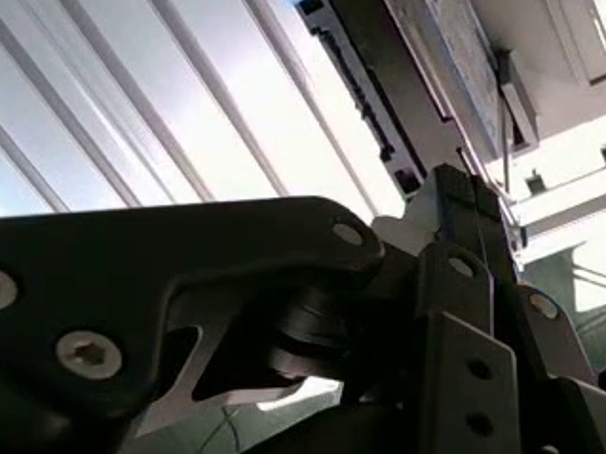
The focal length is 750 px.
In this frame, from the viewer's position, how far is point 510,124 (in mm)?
302

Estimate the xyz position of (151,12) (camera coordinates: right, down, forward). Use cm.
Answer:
(-7.0, -10.0, 36.9)

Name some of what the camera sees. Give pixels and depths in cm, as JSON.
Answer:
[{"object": "disk", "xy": [382, 46], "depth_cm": 19.7}]

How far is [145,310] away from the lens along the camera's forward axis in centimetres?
8.6

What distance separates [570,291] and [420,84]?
1267 mm

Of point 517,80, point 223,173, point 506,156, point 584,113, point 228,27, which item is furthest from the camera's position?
point 223,173

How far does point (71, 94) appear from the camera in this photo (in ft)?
1.308

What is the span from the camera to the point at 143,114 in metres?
0.397

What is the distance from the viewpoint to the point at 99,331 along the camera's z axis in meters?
0.081

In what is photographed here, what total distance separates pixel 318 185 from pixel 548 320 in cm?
28.5

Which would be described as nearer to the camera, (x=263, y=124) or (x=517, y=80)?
(x=517, y=80)

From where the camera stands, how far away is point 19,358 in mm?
74

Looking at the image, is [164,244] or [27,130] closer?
[164,244]

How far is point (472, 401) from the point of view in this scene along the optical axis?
0.085m

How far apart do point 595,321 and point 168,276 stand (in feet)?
4.639

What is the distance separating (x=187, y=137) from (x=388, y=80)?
21.3 cm

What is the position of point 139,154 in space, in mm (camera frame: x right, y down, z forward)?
(-84, -37, 409)

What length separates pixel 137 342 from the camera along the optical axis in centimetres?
8.1
